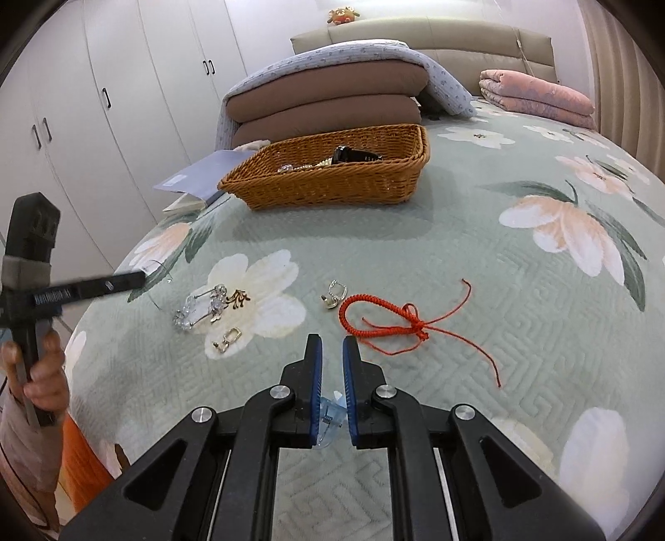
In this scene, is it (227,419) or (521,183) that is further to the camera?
(521,183)

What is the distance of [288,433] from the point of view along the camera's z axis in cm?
6.4

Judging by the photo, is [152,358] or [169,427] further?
[152,358]

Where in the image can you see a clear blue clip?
(331,416)

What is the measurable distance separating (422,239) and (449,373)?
5.26 inches

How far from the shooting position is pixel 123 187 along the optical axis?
0.847 m

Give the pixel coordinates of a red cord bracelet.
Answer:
(387,321)

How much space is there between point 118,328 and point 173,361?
0.141 meters

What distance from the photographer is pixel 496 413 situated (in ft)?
0.358

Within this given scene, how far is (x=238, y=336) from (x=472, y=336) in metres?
0.176

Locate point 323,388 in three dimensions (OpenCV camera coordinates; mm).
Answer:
(-5, 70, 151)

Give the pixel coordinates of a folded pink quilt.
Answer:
(536,95)

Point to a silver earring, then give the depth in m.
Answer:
(335, 296), 0.199 m

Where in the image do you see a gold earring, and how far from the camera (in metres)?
(229, 339), 0.195 metres

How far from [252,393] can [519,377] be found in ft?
0.576

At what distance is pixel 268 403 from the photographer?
0.231ft

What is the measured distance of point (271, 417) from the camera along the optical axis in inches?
2.61

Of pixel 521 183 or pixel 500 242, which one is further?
pixel 521 183

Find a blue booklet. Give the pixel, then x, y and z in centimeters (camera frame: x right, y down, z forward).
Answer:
(200, 175), at (-29.6, -23.0, 49.0)

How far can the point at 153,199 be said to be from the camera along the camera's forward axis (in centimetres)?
103.4

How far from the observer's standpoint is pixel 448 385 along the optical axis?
13.1 cm

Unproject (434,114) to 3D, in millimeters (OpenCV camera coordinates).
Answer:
(358, -564, 701)

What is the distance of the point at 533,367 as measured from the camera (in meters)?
0.119
